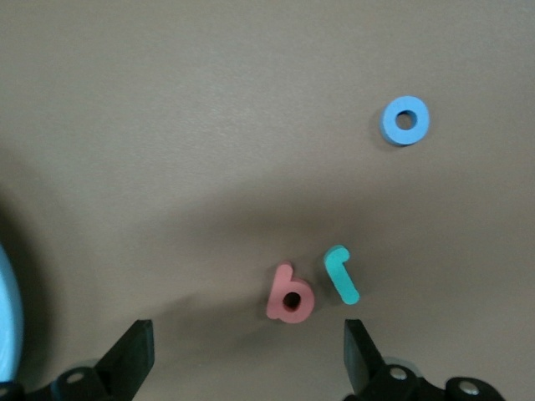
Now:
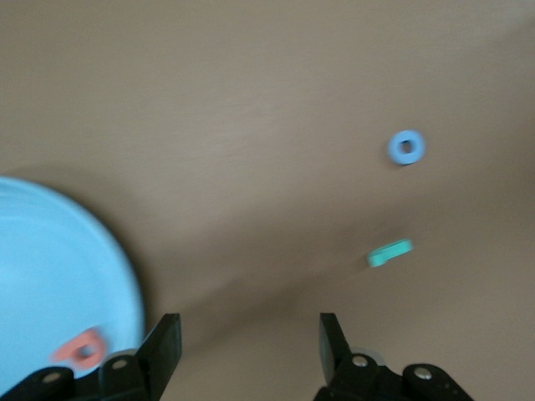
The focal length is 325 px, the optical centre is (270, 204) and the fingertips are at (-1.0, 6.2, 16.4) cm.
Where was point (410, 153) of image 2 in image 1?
[410, 129]
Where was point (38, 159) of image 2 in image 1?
out of view
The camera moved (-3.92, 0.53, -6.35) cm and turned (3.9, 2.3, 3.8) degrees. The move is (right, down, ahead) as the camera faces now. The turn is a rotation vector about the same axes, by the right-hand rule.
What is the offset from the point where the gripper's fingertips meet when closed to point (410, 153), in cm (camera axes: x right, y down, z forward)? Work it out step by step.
Same point in image 1: (410, 129)
Lens distortion: small
Without the rotation = (410, 129) rotated by (-3.9, -2.3, -3.8) degrees = (389, 145)
Shift in x = 389 - 410 = -21 px
Pixels from centre = 389 - 270 = 119 px
Depth = (focal length * move right - pixels from centre * move ahead) / shift = (325 * (-3.92) - 119 * (-6.35)) / (-21) = (-1274 - (-755.65)) / (-21) = -518.35 / (-21) = 24.7 cm
Right of the camera ~ 10.8 cm
Down from the camera ~ -3.9 cm
From the fingertips = (right, down, depth) - fingertips = (10.8, -3.9, 24.7) - (-1.0, 6.2, 16.4) = (11.8, -10.1, 8.3) cm
Between the fingers? no
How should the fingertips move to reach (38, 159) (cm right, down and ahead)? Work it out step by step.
Same point in image 1: out of view, so can't triangulate
Depth by eye ~ 23.0 cm
Right of the camera ~ -16.6 cm
Down from the camera ~ -3.2 cm
From the fingertips = (right, down, depth) - fingertips = (-16.6, -3.2, 23.0) - (-1.0, 6.2, 16.4) = (-15.6, -9.4, 6.6) cm
Between the fingers? no
